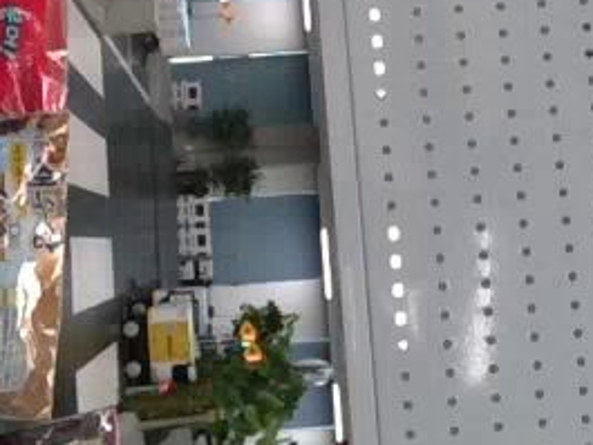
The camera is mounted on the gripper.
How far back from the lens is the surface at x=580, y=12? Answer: 52.1 cm
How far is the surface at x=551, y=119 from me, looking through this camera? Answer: 51.8 cm
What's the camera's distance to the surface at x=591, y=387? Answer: 51.6 cm
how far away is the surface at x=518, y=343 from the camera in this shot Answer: 51.3 cm
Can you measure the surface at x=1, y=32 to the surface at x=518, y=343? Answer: 33.6 cm
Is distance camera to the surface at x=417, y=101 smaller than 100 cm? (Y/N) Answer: Y
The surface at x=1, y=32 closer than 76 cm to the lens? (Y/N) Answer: Y
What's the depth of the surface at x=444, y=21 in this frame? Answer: 51.5 cm
